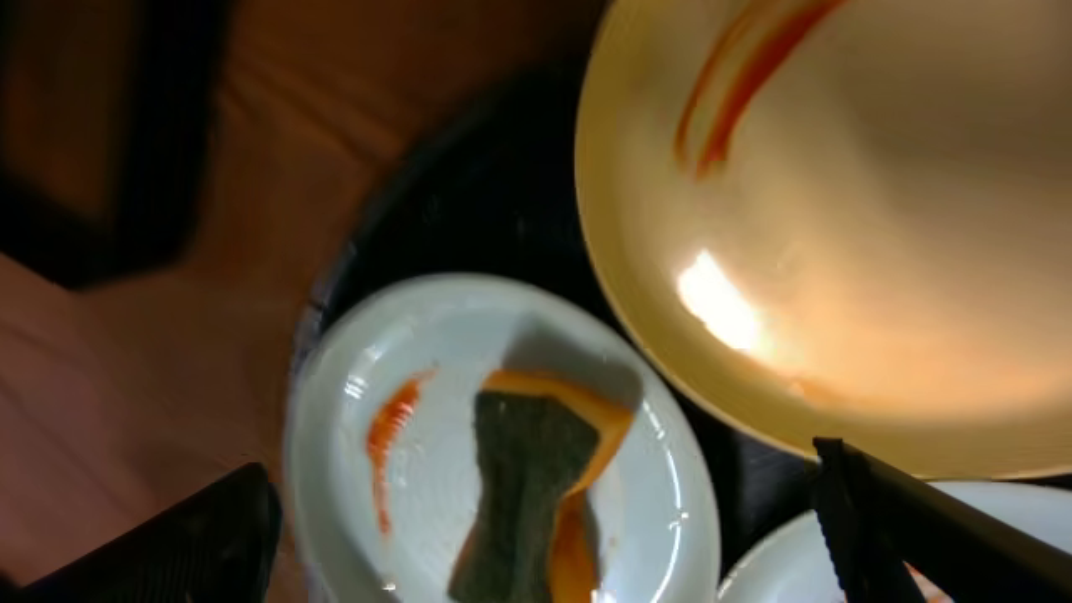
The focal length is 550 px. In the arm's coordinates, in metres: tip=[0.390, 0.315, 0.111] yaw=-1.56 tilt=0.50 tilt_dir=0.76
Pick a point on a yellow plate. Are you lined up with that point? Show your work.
Yellow plate: pixel (838, 220)
Spot straight below the gripper: (637, 376)
Gap right in the image ≈ 0.061 m
Gap up in the image ≈ 0.053 m
Image right, in the arm's axes = (cos(yaw), sin(yaw)) = (cos(-1.56), sin(-1.56)) = (0.011, -1.000)
Image up, in the arm's axes = (-sin(yaw), cos(yaw)) = (1.000, 0.011)
Move = gap right × image right + gap up × image up = 0.061 × (0.011, -1.000) + 0.053 × (1.000, 0.011) = (0.054, -0.060) m
Target = tip + move = (0.390, 0.315) + (0.054, -0.060) = (0.444, 0.255) m
Distance to move = √(0.054² + (-0.060)²) = 0.081 m
Lined up (within 0.02 m)? 0.081 ≥ 0.02, so no
